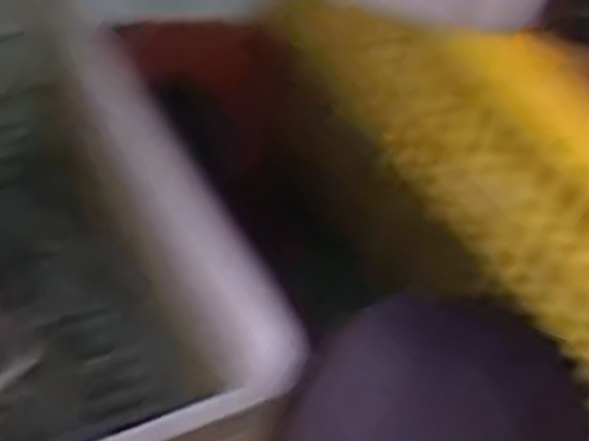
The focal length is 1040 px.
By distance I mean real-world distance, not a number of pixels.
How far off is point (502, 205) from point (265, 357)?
0.235 metres

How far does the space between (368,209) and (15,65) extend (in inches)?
13.66

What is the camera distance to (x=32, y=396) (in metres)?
0.822

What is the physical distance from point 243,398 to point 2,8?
456 millimetres

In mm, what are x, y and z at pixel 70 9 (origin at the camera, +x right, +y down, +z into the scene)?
(-201, -191, 926)

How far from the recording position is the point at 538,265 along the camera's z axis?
0.774 m

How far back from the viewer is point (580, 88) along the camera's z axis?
2.098ft

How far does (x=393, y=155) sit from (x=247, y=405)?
11.81 inches

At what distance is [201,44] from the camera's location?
0.916 m

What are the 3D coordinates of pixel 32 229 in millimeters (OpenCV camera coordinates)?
(-223, 7, 870)

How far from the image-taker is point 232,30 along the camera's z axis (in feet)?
2.911

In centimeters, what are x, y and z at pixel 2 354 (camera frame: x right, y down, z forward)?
(-23.5, 10.9, 81.7)

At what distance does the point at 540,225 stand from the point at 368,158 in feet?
0.610

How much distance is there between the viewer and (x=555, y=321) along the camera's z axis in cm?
78.8

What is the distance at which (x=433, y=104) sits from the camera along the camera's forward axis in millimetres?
814

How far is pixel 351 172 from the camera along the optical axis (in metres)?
0.917

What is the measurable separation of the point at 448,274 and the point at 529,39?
250 millimetres

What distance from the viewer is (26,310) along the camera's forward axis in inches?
35.40
